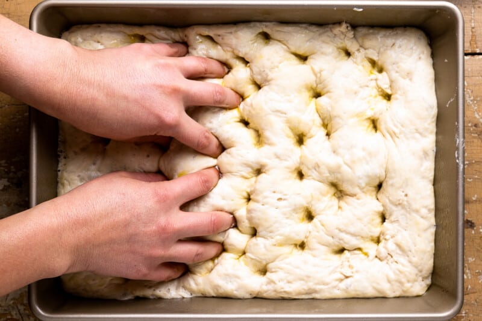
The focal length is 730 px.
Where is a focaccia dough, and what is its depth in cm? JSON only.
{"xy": [294, 161], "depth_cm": 61.1}
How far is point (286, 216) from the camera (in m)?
0.609
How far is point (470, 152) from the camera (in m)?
0.650
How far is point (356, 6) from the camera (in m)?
0.587
